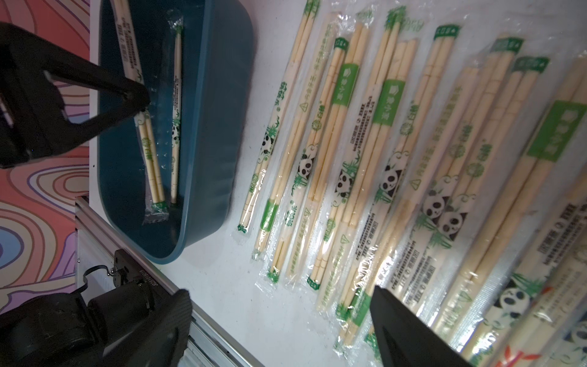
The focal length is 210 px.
The off-center distance of the teal storage box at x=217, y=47 from the gripper centerline is 5.1 centimetres left.
The TCP, moving up or down in the tool frame to center on the teal storage box, needs to go 10.3 centimetres up.
